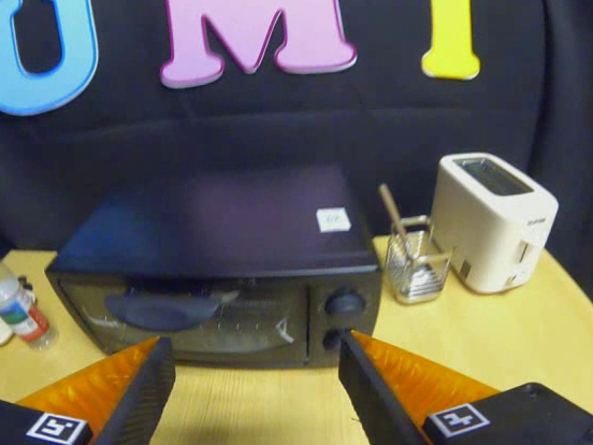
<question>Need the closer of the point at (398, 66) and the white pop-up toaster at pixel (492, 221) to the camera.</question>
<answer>the white pop-up toaster at pixel (492, 221)</answer>
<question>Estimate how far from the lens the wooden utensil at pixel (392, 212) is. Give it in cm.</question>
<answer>around 52 centimetres</answer>
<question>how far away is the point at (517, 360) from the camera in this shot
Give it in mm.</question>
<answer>around 359 millimetres</answer>
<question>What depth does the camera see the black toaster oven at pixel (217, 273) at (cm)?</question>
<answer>around 29 centimetres</answer>
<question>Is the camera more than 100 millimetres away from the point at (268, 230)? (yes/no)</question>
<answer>yes</answer>
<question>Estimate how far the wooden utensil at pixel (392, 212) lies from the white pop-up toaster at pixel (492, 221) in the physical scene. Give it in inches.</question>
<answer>around 6 inches</answer>
